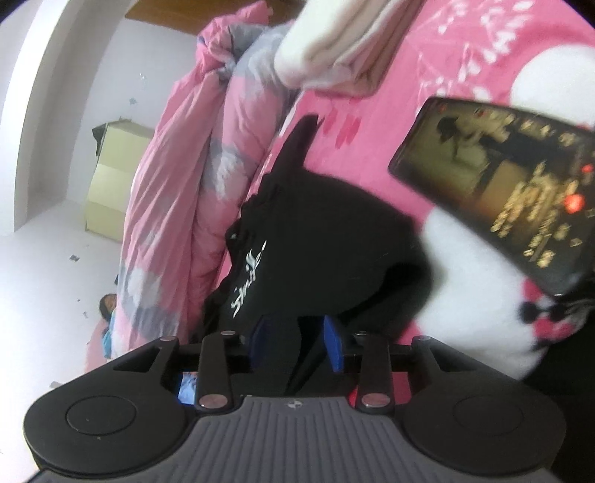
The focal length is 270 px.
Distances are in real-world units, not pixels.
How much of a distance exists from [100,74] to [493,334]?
305.9cm

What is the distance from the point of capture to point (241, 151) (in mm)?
693

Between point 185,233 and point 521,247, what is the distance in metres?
0.77

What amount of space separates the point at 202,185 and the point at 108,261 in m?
1.92

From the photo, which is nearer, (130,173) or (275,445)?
(275,445)

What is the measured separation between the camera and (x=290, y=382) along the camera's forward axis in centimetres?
21.3

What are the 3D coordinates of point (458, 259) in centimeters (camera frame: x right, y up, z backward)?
(8.2, -0.3, -12.3)

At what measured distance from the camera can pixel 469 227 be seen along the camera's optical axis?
116 millimetres

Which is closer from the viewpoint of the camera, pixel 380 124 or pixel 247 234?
pixel 380 124

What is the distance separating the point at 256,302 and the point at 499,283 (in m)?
0.34

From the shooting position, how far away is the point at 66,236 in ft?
6.36

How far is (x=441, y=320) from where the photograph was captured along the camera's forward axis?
0.12 meters

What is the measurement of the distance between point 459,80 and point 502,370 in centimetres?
18.9

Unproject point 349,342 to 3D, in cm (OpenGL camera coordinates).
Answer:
(2.1, -3.4, -10.2)

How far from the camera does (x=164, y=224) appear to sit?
0.68 meters

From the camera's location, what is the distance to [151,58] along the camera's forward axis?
181.4 cm

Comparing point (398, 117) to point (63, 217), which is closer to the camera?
point (398, 117)

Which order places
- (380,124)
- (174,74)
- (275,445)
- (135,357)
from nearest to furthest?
1. (275,445)
2. (135,357)
3. (380,124)
4. (174,74)

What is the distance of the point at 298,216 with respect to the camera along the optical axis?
351 millimetres

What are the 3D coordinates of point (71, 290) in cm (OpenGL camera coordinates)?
(-167.8, -27.3, -158.7)

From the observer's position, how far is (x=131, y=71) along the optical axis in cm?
182.9

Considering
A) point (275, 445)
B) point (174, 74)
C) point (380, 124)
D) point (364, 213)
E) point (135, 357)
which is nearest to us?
point (275, 445)

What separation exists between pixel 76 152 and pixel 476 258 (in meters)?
3.19
